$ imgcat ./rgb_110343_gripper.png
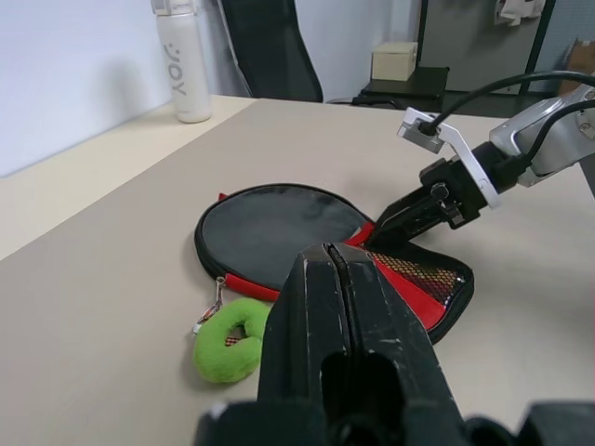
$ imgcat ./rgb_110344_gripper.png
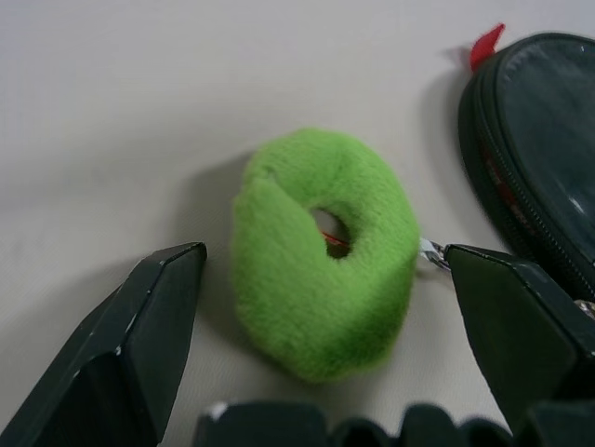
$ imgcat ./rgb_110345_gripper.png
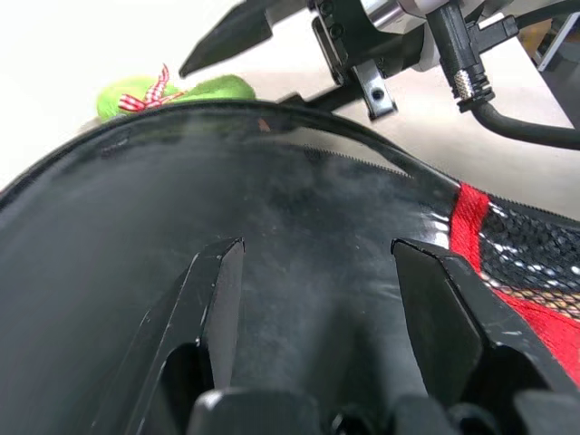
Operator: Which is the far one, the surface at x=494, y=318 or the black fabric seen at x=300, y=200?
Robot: the black fabric seen at x=300, y=200
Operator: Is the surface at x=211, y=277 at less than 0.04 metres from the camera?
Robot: no
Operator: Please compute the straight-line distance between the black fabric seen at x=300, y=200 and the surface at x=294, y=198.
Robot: 0.003 metres
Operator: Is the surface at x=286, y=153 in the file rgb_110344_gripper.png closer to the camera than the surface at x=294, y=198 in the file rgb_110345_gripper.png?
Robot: yes
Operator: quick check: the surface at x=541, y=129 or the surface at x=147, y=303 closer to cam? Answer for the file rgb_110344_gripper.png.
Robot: the surface at x=147, y=303
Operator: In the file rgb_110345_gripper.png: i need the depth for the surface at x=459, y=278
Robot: 0.073 metres
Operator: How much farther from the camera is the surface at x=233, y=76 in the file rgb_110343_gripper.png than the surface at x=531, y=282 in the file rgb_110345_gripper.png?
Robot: 0.871 metres
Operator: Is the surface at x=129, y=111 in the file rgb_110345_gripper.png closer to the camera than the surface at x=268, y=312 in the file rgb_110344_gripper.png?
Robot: no
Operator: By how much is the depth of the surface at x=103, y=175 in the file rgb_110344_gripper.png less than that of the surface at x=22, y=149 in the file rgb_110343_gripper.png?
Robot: 0.463 metres
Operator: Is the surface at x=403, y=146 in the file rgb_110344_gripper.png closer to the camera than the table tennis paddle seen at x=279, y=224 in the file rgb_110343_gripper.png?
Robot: yes
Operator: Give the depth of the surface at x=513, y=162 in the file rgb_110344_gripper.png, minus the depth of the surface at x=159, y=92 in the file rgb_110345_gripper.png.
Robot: -0.083 metres
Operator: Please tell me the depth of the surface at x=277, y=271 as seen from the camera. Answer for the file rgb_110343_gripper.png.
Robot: 0.322 metres
